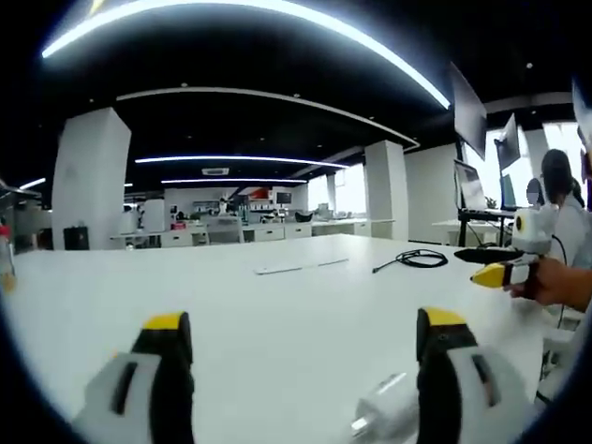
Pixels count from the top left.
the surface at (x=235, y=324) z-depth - 25.3 centimetres
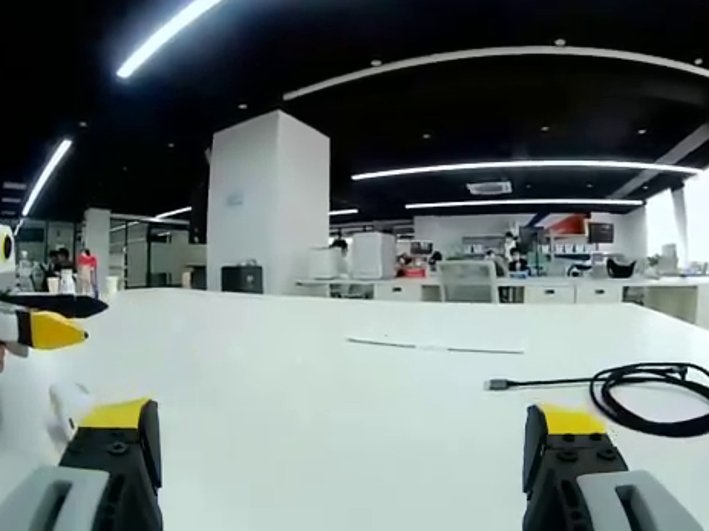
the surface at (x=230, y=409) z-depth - 26.6 centimetres
